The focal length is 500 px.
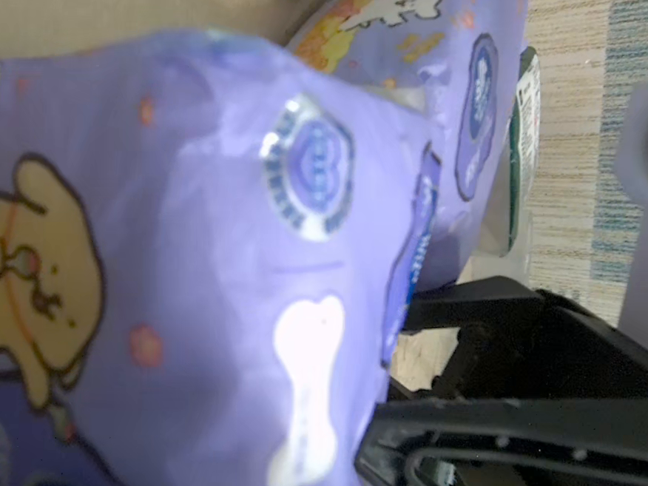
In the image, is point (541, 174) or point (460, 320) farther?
point (541, 174)

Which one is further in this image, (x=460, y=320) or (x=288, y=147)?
(x=460, y=320)

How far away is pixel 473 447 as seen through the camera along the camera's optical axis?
0.438 feet

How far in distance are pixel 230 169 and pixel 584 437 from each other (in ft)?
0.345

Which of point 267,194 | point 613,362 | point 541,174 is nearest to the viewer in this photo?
point 267,194

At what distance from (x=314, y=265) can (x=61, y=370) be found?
0.036 meters

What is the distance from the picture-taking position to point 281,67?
60 mm

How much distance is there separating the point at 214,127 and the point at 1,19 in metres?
0.045

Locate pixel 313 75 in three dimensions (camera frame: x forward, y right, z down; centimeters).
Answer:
(6.6, -0.2, -2.1)

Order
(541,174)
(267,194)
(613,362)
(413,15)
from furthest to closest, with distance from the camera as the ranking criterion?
1. (541,174)
2. (613,362)
3. (413,15)
4. (267,194)

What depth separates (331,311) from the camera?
0.067 meters

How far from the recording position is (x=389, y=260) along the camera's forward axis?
0.078 metres

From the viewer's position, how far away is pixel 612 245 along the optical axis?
62.2cm

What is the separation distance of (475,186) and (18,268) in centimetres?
13.1

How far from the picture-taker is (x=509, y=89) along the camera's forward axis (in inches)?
6.51

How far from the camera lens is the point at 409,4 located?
13.7 cm

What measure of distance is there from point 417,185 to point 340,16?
0.241 ft

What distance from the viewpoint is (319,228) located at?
2.52 inches

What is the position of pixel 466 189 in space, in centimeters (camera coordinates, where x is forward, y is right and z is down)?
(15.4, 3.8, -1.5)

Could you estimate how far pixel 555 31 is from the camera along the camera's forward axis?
583 millimetres

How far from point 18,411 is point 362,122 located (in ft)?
0.202

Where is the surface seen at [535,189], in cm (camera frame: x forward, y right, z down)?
(62.8, 22.7, -5.8)
